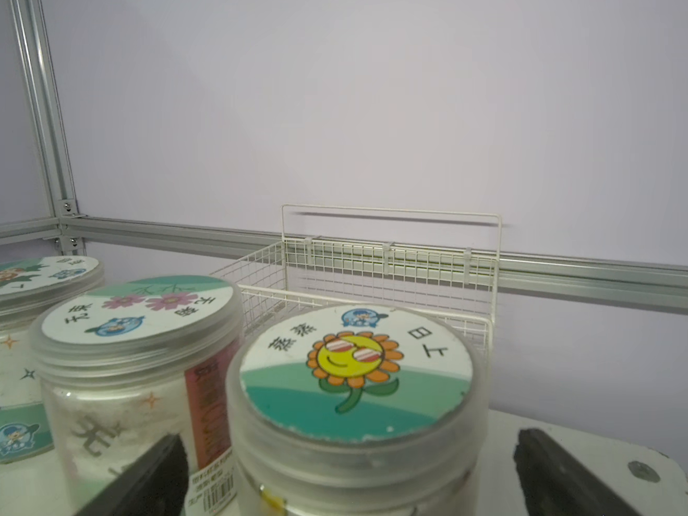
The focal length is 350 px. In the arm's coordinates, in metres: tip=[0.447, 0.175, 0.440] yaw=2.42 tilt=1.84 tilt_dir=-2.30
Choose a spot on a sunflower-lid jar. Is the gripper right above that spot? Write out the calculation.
Sunflower-lid jar: at (355, 378)
Going straight down, the gripper lands at: (351, 450)
Offset right in the picture ≈ 0.001 m
Offset up in the picture ≈ 0.011 m
Picture right, in the arm's axes = (cos(yaw), sin(yaw)) = (cos(2.42), sin(2.42)) = (-0.751, 0.661)
Picture up, in the arm's axes = (-sin(yaw), cos(yaw)) = (-0.661, -0.751)
Move = offset right * picture right + offset up * picture up = 0.001 * (-0.751, 0.661) + 0.011 * (-0.661, -0.751) = (-0.008, -0.008) m
New position = tip + move = (0.447, 0.175) + (-0.008, -0.008) = (0.439, 0.167) m
Distance to move = sqrt((-0.008)^2 + (-0.008)^2) = 0.011 m
Lined up (within 0.02 m)? 0.011 < 0.02, so yes
